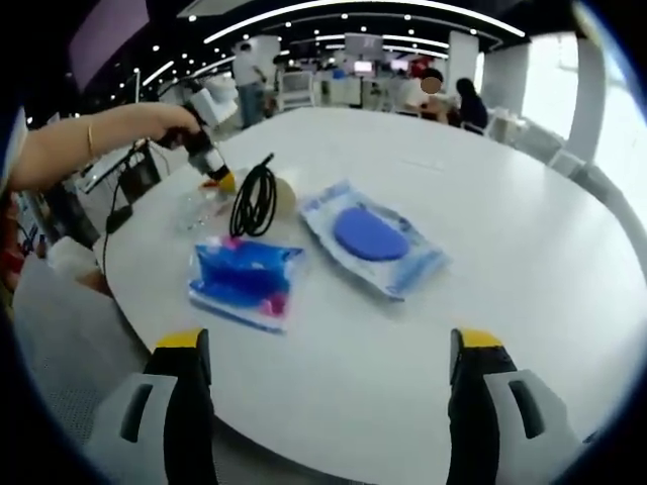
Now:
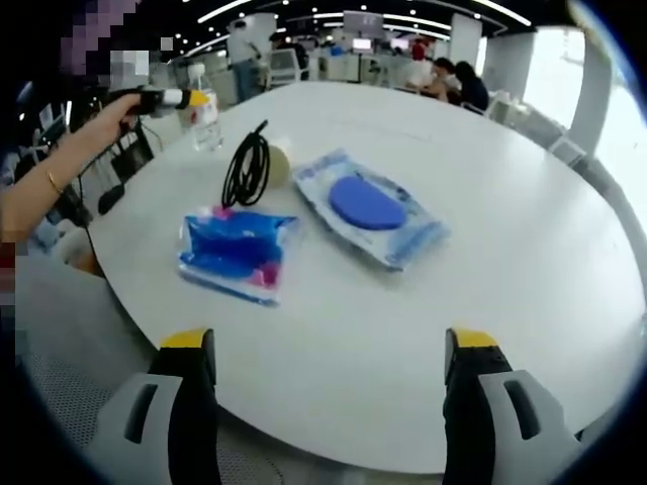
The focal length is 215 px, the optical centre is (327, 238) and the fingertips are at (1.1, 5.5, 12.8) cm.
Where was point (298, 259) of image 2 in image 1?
[305, 290]
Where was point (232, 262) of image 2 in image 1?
[240, 291]
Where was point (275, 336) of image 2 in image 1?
[282, 362]
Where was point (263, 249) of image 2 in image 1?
[271, 280]
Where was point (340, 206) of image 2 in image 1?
[344, 238]
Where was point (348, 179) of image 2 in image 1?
[352, 210]
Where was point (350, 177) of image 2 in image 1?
[353, 208]
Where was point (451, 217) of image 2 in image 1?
[452, 244]
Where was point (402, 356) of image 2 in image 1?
[405, 379]
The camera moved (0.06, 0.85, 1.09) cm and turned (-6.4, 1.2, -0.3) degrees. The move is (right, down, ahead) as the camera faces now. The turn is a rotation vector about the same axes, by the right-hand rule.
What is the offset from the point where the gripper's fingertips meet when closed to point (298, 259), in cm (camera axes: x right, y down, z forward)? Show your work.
Same point in image 1: (305, 290)
Lens distortion: small
Without the rotation = (305, 290) rotated by (6.4, -1.2, 0.3) degrees = (301, 265)
Disparity in y = 265 - 259 = 6 px, too small to triangulate
Estimated depth ≈ 22.3 cm
Right of the camera = (x - centre x) * depth / focal length = (298 - 327) * 22.3 / 215 = -3.0 cm
Down from the camera = (y - centre y) * depth / focal length = (259 - 238) * 22.3 / 215 = 2.2 cm
From the fingertips = (right, down, depth) - fingertips = (-3.0, 2.2, 22.3) - (1.1, 5.5, 12.8) = (-4.1, -3.3, 9.5) cm
Is that point where the fingertips would close? no
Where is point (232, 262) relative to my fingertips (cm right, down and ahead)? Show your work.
Same point in image 1: (240, 291)
Lens distortion: small
Without the rotation = (240, 291) rotated by (6.4, -1.2, 0.3) degrees = (236, 266)
Disparity in x = 236 - 232 = 4 px, too small to triangulate
Estimated depth ≈ 20.8 cm
Right of the camera ≈ -10.0 cm
Down from the camera ≈ 2.5 cm
From the fingertips = (right, down, depth) - fingertips = (-10.0, 2.5, 20.8) - (1.1, 5.5, 12.8) = (-11.1, -3.0, 8.0) cm
Is that point where the fingertips would close? no
